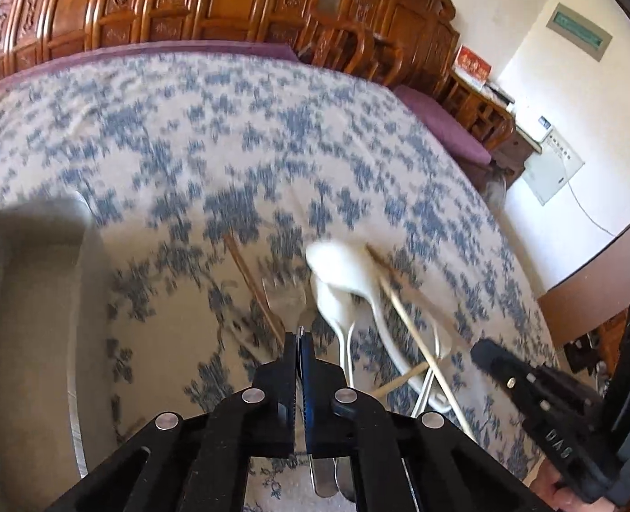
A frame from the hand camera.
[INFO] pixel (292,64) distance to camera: 50.5 centimetres.
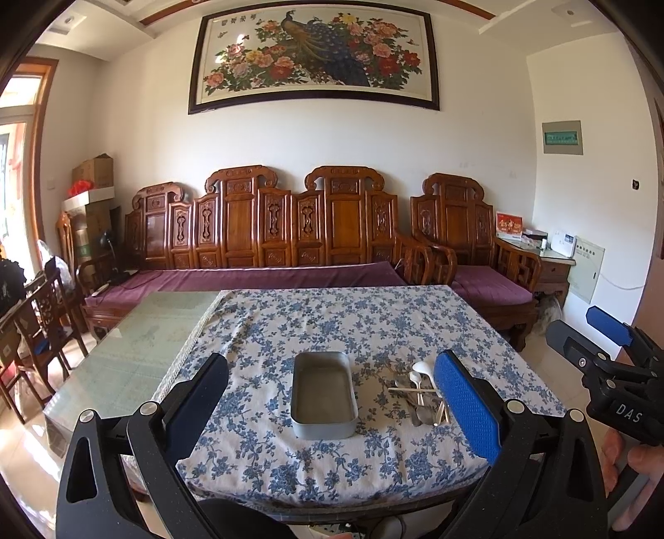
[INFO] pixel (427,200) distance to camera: 162.5 centimetres.
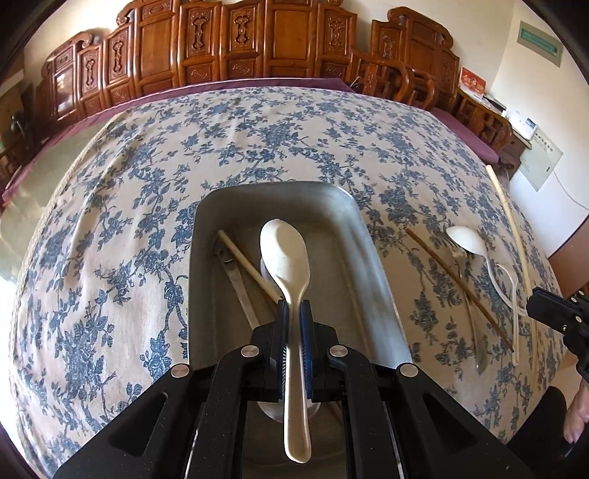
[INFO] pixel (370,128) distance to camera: 37.8 centimetres.
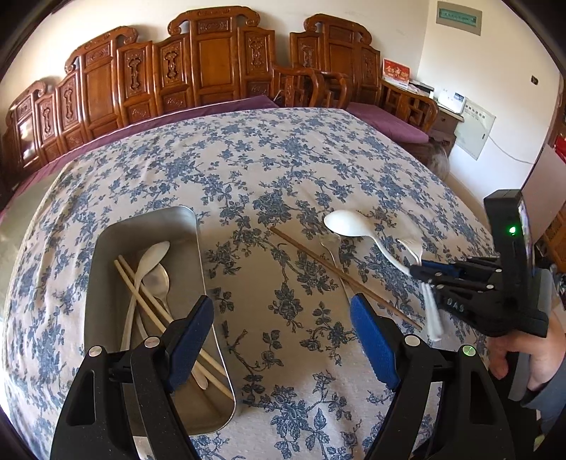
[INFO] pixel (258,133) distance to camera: 45.9 centimetres.
